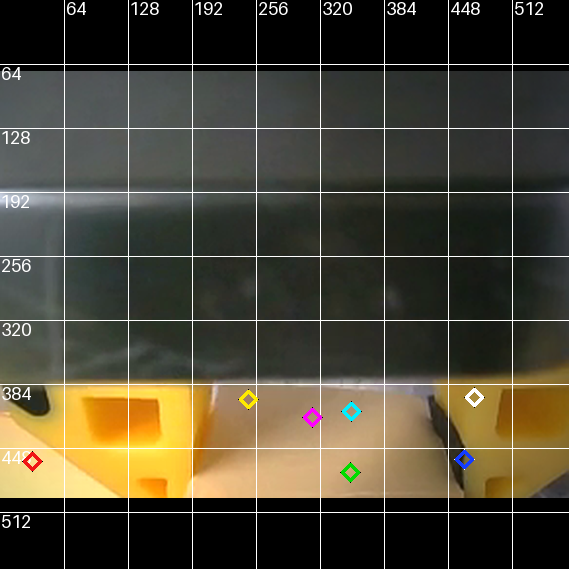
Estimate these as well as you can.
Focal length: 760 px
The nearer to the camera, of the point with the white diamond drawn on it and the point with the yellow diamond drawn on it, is the point with the white diamond drawn on it.
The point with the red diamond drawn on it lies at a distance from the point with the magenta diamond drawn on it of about 0.08 m.
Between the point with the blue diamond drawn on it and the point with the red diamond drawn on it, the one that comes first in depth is the point with the blue diamond drawn on it.
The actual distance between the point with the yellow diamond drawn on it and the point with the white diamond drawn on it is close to 0.05 m.
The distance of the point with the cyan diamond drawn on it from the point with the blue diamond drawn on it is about 0.03 m.
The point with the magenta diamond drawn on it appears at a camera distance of 0.13 m.
